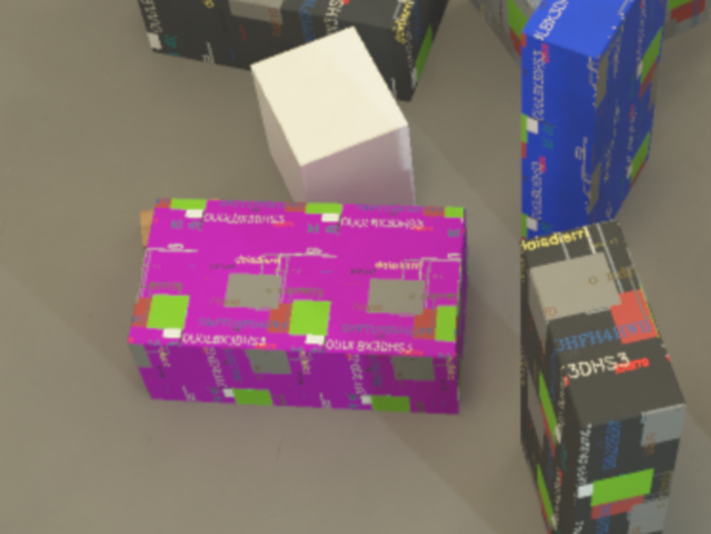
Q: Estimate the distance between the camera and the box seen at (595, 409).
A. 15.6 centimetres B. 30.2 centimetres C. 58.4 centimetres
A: C
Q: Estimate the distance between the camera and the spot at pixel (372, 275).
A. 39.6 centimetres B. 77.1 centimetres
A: B
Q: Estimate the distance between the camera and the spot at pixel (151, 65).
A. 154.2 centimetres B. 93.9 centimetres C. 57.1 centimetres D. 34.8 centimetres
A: B
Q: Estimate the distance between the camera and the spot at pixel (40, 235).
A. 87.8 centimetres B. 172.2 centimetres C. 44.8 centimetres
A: A
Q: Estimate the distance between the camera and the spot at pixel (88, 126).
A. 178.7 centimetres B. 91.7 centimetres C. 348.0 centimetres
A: B
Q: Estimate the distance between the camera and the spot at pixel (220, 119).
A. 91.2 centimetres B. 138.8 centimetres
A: A
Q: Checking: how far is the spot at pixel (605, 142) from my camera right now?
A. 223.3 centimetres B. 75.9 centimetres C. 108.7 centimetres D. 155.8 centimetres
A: B
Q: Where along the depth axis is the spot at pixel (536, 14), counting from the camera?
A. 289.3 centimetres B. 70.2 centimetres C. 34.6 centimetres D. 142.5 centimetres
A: B
